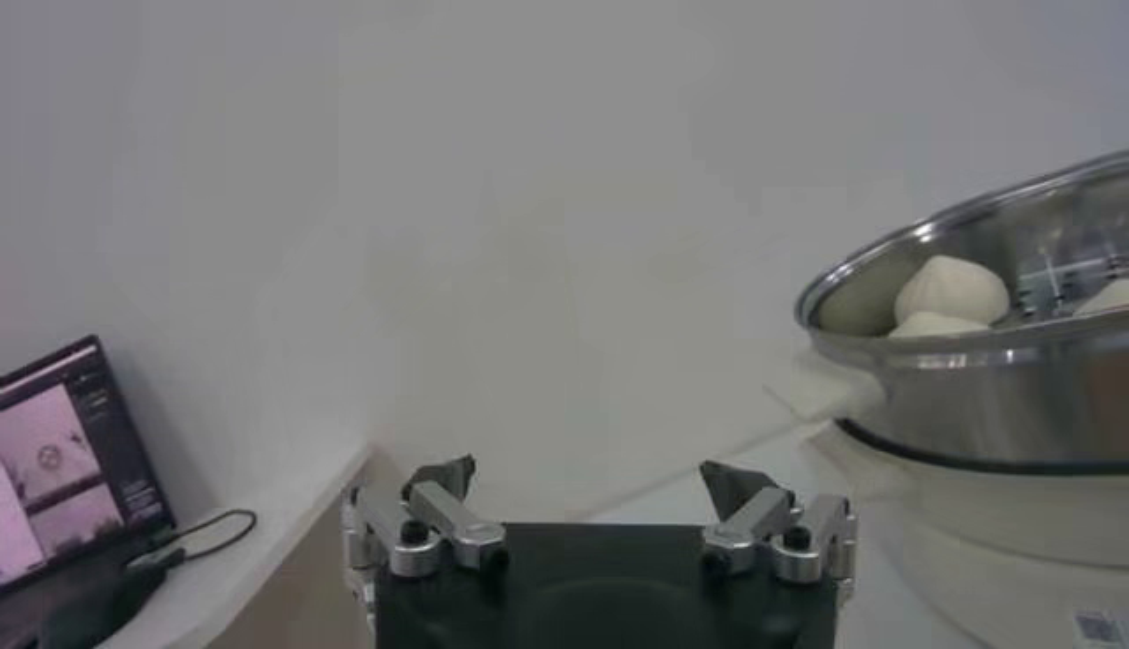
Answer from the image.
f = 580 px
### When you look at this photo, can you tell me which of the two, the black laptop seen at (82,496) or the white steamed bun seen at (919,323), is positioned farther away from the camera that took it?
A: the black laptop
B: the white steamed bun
A

